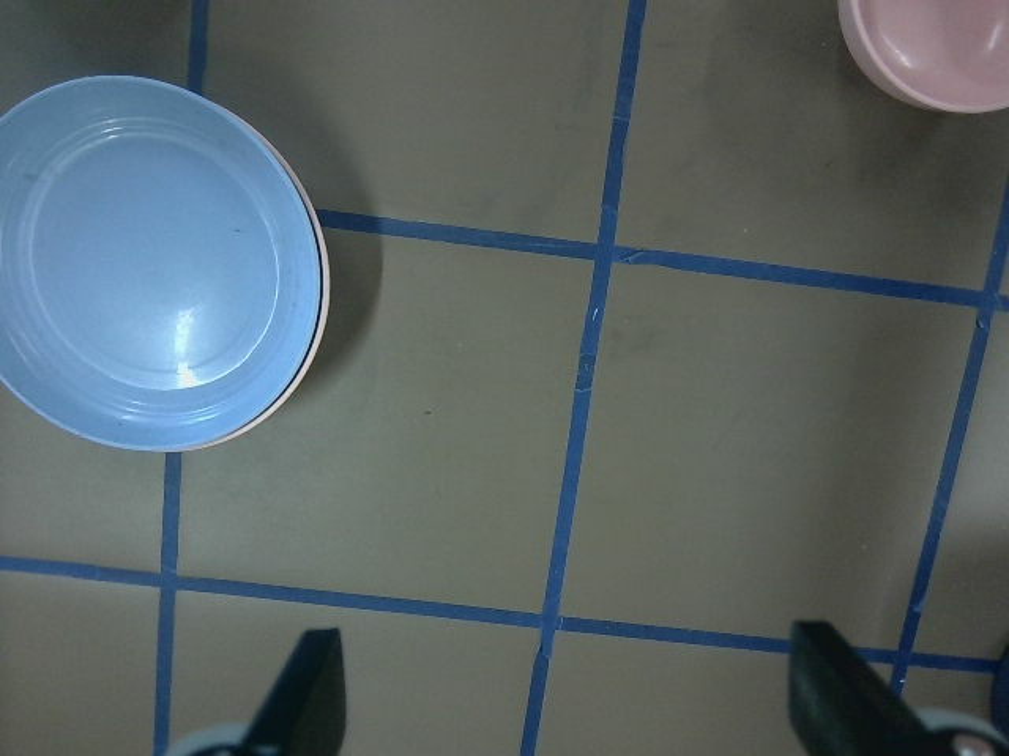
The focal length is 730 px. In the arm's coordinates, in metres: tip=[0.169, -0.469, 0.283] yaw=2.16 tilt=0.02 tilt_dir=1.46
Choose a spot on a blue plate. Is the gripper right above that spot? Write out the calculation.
Blue plate: pixel (163, 271)
Spot straight below the gripper: (523, 423)
Error right in the image ≈ -0.210 m
Error up in the image ≈ 0.097 m
Image right, in the arm's axes = (cos(yaw), sin(yaw)) = (cos(2.16), sin(2.16)) = (-0.556, 0.831)
Image up, in the arm's axes = (-sin(yaw), cos(yaw)) = (-0.831, -0.556)
Move = error right · image right + error up · image up = -0.210 · (-0.556, 0.831) + 0.097 · (-0.831, -0.556) = (0.036, -0.228) m
Goal = tip + move = (0.169, -0.469) + (0.036, -0.228) = (0.205, -0.697) m
Distance to move = √(0.036² + (-0.228)²) = 0.231 m
Lined up (within 0.02 m)? 0.231 ≥ 0.02, so no
